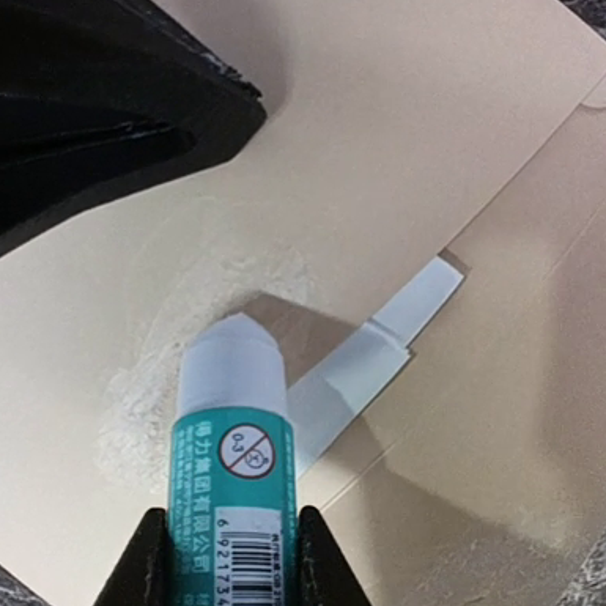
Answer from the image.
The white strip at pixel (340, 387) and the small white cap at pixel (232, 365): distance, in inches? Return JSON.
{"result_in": 1.1}
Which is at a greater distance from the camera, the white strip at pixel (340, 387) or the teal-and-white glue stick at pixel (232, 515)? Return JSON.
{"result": "white strip"}
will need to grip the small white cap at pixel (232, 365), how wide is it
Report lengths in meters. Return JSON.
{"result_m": 0.020}
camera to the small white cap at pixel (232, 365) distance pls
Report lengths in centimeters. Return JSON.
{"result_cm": 9.6}
